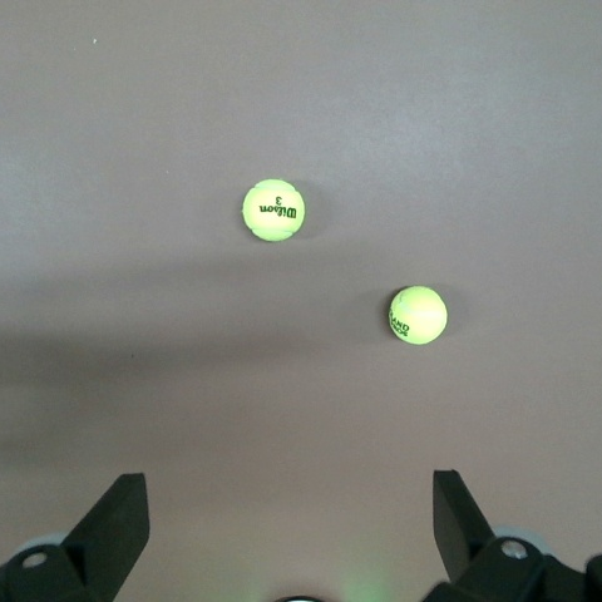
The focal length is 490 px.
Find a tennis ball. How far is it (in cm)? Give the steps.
Position in the image: (274, 210)
Edge pixels: (254, 187), (293, 233)
Size in pixels = sqrt((293 - 254)**2 + (233 - 187)**2) = 60 px
Physical size ~ 6.4 cm
Distance from the camera = focal length * physical size / size in pixels = 490 * 6.4 / 60 = 52.3 cm
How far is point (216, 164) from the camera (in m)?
0.57
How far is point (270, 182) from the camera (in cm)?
52.9
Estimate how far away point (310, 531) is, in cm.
68.4
